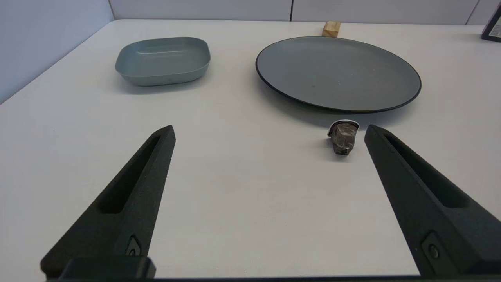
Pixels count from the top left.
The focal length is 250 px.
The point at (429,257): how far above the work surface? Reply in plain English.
Its height is 10.7 centimeters.
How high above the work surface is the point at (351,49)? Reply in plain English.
It's 1.6 centimeters up.
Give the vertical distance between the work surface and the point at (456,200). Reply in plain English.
It's 12.0 centimeters up.
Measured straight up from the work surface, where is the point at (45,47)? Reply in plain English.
It's 2.4 centimeters up.
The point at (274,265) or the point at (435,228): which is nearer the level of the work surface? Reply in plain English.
It's the point at (274,265).
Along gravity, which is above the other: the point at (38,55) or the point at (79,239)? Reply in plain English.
It's the point at (79,239).
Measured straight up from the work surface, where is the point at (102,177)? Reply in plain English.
It's 0.0 centimeters up.
